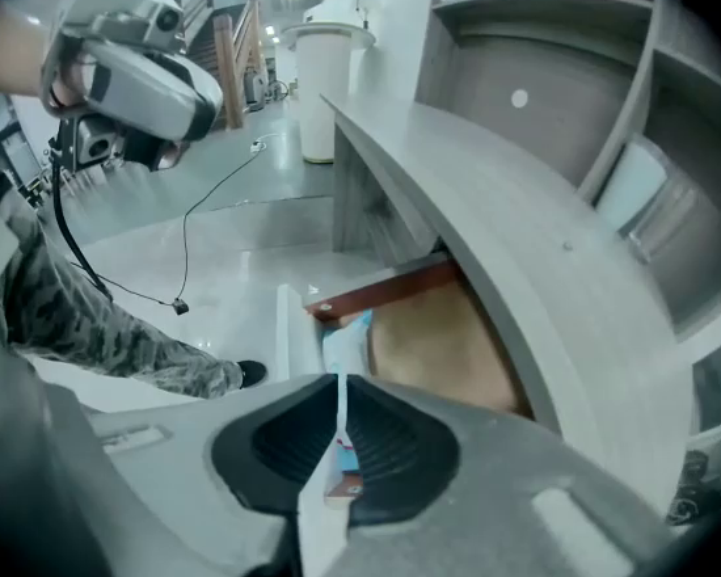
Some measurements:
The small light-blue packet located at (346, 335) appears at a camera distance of 208 mm.
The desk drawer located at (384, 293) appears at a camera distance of 214 mm.
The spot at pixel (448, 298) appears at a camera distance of 218 mm.
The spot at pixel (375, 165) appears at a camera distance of 283 mm.
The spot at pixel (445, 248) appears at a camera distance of 185 mm.
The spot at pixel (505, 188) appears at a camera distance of 140 mm.
